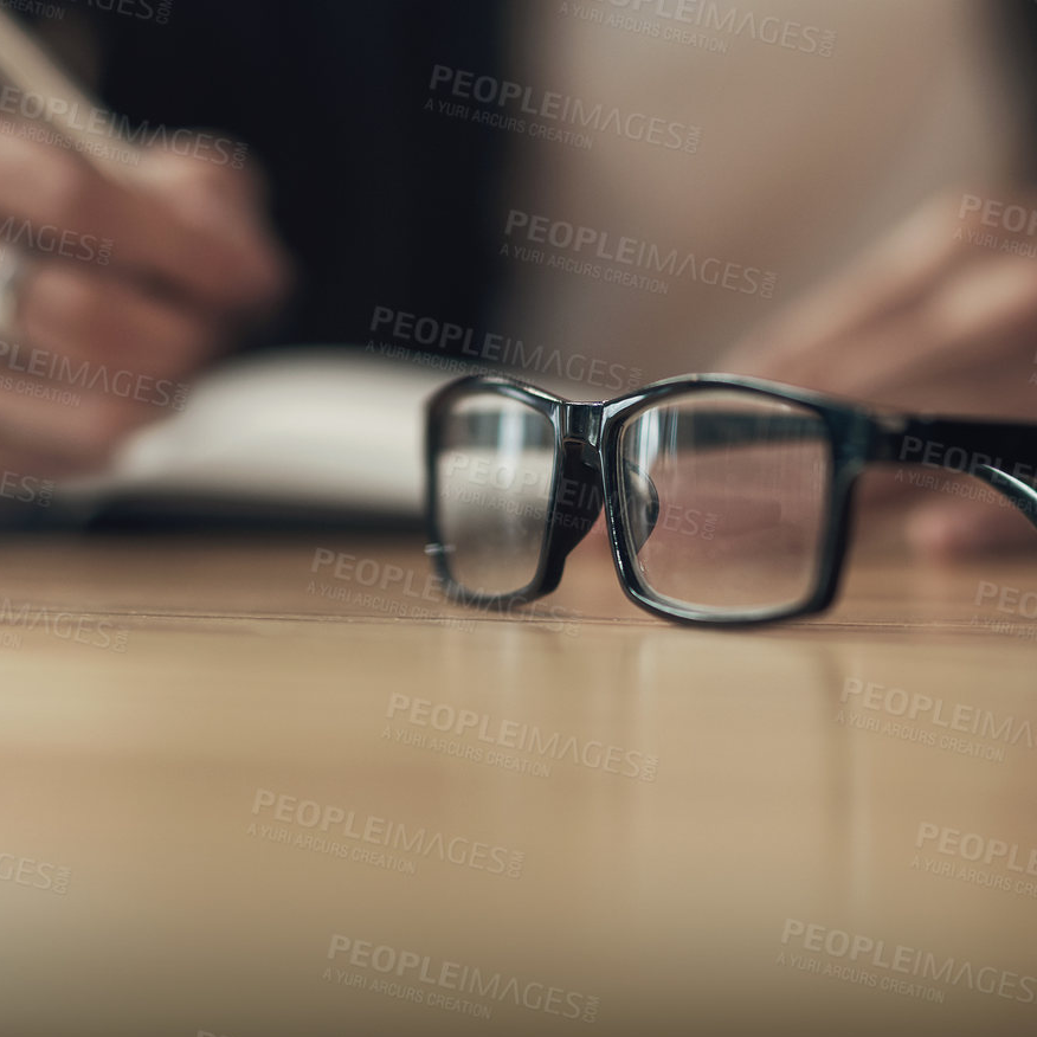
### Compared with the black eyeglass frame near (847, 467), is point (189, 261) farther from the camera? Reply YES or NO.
YES

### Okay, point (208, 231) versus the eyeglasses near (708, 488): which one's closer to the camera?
The eyeglasses near (708, 488) is nearer.

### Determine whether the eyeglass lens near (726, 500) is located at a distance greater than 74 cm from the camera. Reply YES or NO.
NO

